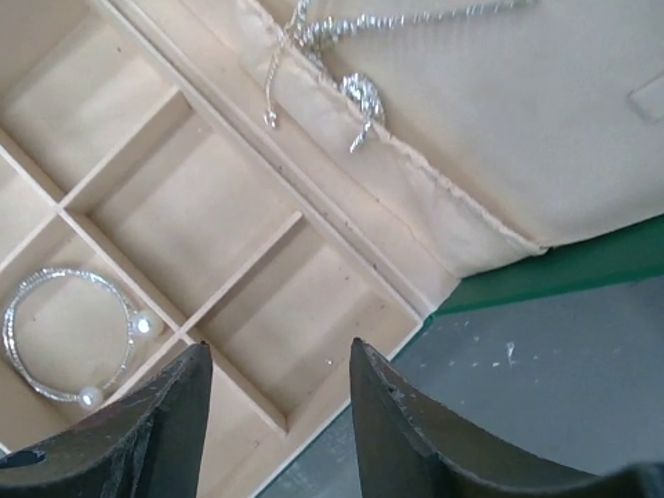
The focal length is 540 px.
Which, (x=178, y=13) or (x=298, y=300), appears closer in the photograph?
(x=178, y=13)

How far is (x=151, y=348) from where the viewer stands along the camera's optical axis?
0.274 metres

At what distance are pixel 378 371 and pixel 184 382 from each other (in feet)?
0.137

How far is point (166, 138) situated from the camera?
0.278m

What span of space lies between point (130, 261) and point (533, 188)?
0.195 metres

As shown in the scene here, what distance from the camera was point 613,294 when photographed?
30.8 cm

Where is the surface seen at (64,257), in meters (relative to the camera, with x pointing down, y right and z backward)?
(0.004, -0.138, -0.269)

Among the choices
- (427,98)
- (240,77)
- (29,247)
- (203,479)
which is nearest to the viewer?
(427,98)

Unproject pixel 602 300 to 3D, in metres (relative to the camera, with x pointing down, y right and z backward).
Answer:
(0.029, 0.149, -0.307)

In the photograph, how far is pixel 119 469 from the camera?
0.216 ft

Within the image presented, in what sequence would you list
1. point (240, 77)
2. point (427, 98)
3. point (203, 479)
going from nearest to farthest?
point (427, 98)
point (240, 77)
point (203, 479)

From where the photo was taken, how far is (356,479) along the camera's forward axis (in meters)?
0.289

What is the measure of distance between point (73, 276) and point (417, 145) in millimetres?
185

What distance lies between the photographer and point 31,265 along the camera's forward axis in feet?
0.865

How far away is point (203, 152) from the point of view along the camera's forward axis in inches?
11.03

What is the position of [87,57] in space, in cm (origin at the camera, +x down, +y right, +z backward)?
(-9.9, -12.6, -27.4)

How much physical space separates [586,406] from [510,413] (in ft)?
0.143

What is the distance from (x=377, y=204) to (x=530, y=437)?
16.5 centimetres

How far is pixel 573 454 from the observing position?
30.3 centimetres

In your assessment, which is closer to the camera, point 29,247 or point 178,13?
point 178,13

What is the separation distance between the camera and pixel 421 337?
0.295m

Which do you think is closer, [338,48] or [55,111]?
[338,48]

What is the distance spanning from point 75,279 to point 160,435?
213 mm
